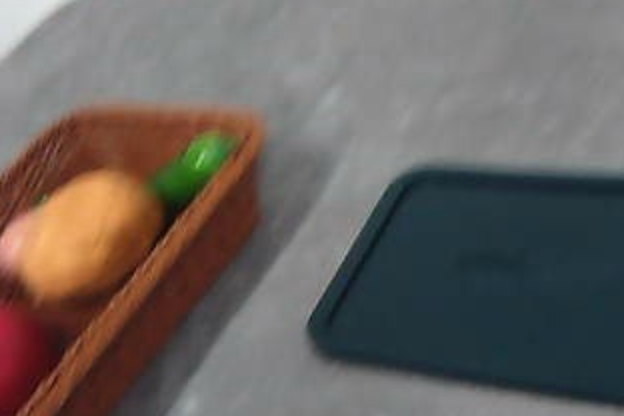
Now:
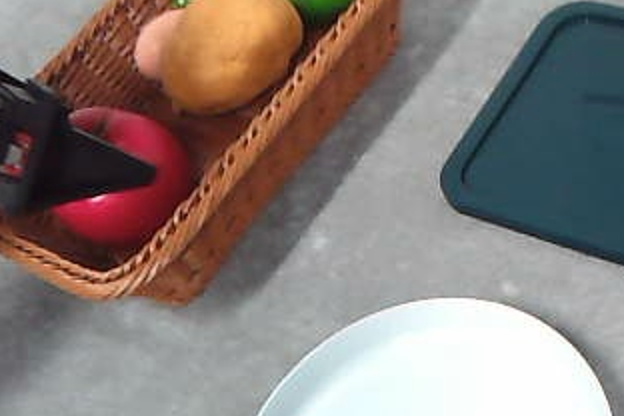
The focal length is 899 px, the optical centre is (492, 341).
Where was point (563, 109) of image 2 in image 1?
[417, 256]
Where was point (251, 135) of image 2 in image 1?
[109, 313]
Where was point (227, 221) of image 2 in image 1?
[93, 397]
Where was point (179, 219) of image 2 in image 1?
[38, 399]
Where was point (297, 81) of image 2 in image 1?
[153, 260]
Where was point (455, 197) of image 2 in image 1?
[322, 345]
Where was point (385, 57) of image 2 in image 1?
[245, 231]
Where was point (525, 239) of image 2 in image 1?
[393, 376]
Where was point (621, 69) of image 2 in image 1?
[466, 216]
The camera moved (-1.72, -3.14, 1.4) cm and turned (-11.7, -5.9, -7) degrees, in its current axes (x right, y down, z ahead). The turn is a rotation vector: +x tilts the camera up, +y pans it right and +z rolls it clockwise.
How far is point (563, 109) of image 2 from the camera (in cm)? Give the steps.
Match in image 1: (417, 256)
Lens distortion: small
Corrected for the turn = (417, 256) rotated by (11.7, 5.9, 7) degrees = (532, 62)
Shift in y = 62 - 109 = -47 px
Pixels from centre = 62 - 341 = -279 px
Depth = (focal length · move down - pixels from centre · move ahead) / shift = (899 · (-3.14) - (-279) · 1.4) / (-47) = (-2822.86 - (-390.6)) / (-47) = -2432.26 / (-47) = 51.8 cm
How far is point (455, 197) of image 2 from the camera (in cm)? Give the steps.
Match in image 1: (322, 345)
Lens distortion: small
Corrected for the turn = (322, 345) rotated by (11.7, 5.9, 7) degrees = (426, 145)
Shift in y = 145 - 197 = -52 px
Pixels from centre = 145 - 341 = -196 px
Depth = (focal length · move down - pixels from centre · move ahead) / shift = (899 · (-3.14) - (-196) · 1.4) / (-52) = (-2822.86 - (-274.4)) / (-52) = -2548.46 / (-52) = 49.0 cm
